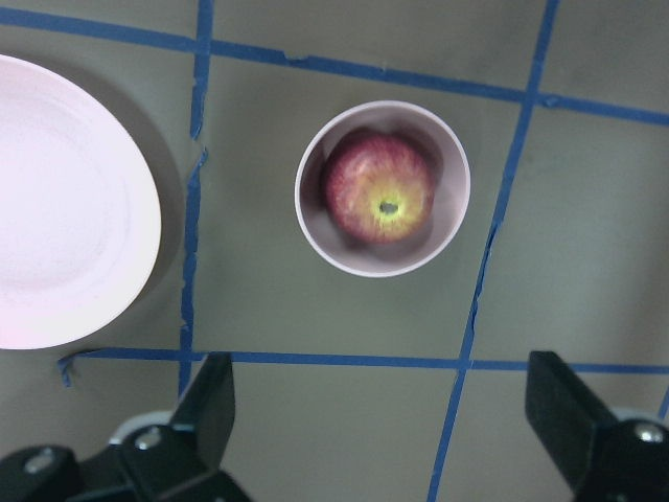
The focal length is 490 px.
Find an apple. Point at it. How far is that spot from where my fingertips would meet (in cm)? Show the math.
Where the fingertips would meet: at (378, 367), depth ~ 15.9 cm
Apple: at (377, 182), depth ~ 30.4 cm
Forward = object depth - fingertip depth = 30.4 - 15.9 = 14.5 cm
Right of the fingertips ~ 1.0 cm
Down from the fingertips ~ -8.0 cm
Total distance = sqrt(forward**2 + right**2 + down**2) = sqrt(14.5**2 + 1.0**2 + (-8.0)**2) = 16.6 cm
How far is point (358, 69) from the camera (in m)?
0.35
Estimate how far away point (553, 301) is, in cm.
43.6
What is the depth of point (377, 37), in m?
0.34
